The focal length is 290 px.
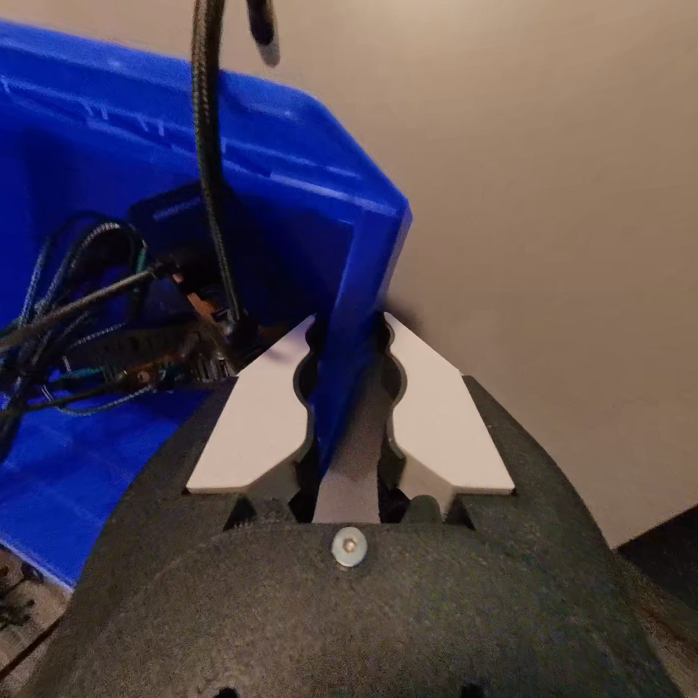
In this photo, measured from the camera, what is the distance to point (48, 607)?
266.4 cm

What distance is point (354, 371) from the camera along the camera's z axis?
140mm

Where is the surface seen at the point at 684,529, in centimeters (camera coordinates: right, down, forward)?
(26.1, 14.0, 22.8)

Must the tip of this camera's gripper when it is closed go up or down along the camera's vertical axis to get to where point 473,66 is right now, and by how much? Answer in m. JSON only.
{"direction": "up", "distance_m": 0.105}

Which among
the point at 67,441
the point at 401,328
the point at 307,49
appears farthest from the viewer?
the point at 67,441

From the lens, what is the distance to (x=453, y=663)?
39 mm

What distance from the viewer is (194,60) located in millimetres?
79

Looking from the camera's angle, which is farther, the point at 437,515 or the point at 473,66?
the point at 473,66

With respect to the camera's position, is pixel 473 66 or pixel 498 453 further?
pixel 473 66

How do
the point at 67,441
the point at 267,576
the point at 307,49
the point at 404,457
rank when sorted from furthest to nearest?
1. the point at 67,441
2. the point at 307,49
3. the point at 404,457
4. the point at 267,576

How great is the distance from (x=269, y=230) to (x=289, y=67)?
0.254 ft

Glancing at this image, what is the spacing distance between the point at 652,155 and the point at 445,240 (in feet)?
0.266

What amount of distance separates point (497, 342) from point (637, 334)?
0.186 feet

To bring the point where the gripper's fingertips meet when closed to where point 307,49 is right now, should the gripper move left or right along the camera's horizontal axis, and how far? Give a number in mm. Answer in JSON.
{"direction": "left", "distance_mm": 20}

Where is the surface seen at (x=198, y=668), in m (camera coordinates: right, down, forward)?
(-0.020, 0.042, 0.039)

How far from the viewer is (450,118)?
0.433 ft

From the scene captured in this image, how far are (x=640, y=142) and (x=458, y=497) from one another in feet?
0.508

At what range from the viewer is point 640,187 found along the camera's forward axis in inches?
4.69

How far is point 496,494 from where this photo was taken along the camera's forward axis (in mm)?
63

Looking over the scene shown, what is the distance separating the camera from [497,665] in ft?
0.127

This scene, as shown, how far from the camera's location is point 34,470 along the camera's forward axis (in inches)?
7.54

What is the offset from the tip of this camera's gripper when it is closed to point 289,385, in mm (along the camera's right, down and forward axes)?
(-19, 27, -61)

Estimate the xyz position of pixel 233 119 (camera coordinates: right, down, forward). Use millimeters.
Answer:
(-34, -68, 86)

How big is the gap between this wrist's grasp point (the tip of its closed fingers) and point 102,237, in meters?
0.142

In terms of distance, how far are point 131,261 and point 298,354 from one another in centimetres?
14.3

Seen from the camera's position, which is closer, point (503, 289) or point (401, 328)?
point (401, 328)
